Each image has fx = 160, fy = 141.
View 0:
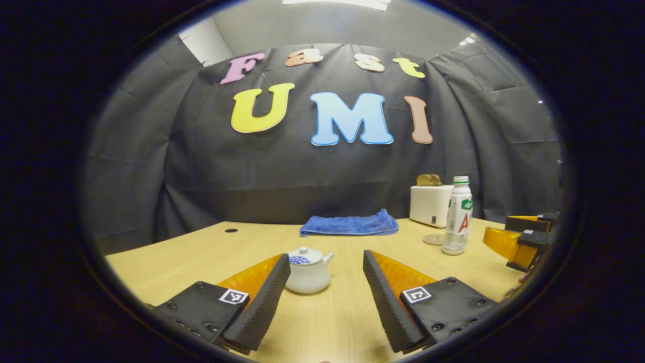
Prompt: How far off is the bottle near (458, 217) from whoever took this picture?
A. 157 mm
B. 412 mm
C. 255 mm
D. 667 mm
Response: C

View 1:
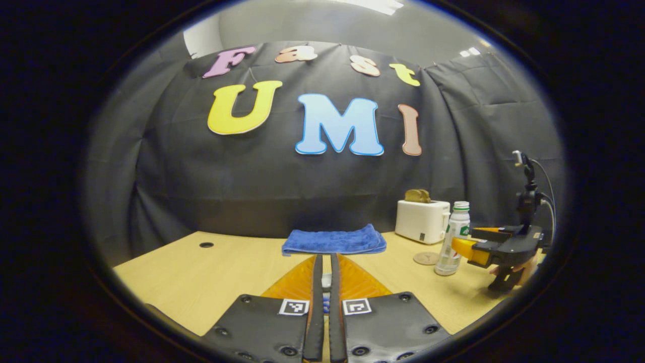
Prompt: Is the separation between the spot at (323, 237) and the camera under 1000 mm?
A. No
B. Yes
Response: B

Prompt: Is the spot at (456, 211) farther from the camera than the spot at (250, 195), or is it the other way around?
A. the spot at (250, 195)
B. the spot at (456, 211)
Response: A

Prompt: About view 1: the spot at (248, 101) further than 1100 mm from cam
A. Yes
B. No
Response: B

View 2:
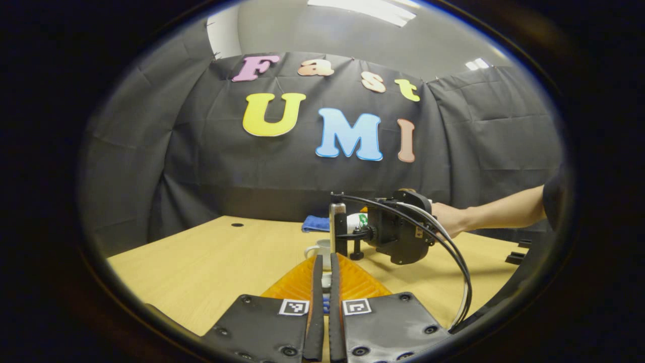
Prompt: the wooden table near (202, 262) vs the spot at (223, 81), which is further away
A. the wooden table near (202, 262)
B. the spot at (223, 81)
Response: B

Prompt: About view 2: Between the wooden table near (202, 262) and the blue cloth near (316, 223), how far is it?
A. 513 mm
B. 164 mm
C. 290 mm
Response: A

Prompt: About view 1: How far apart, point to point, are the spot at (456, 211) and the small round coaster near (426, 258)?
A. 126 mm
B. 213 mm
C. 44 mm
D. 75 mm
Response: B

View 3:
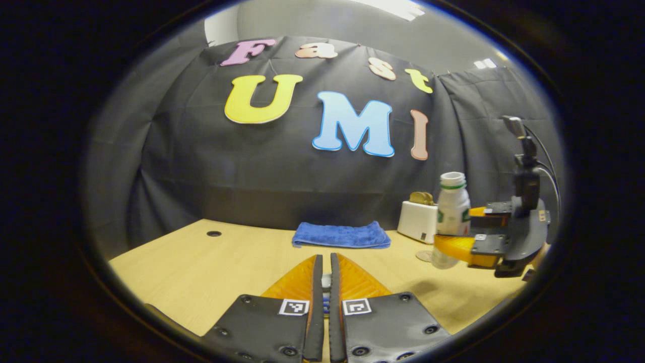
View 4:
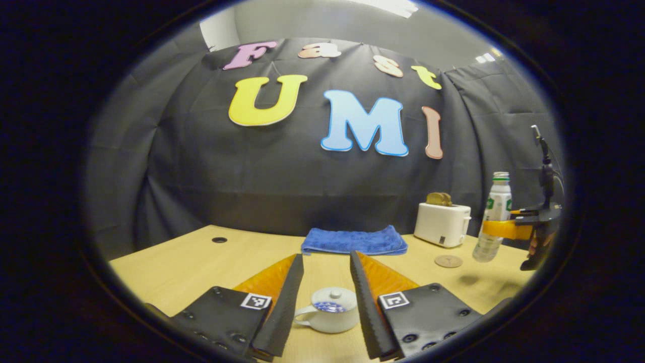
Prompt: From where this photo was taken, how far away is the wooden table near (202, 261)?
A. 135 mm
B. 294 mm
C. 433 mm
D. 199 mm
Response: B

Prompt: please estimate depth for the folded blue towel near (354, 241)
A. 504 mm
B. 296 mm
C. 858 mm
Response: A

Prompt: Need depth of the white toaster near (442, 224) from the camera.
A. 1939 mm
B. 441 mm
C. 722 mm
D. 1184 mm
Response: B

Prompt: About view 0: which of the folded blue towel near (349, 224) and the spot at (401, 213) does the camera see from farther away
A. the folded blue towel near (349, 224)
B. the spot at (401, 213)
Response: B

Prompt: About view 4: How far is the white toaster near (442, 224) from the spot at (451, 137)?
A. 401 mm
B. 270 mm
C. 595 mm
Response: C

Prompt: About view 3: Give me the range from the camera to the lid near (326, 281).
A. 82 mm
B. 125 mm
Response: A

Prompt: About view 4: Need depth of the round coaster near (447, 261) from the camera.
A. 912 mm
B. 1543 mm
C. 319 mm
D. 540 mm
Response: C

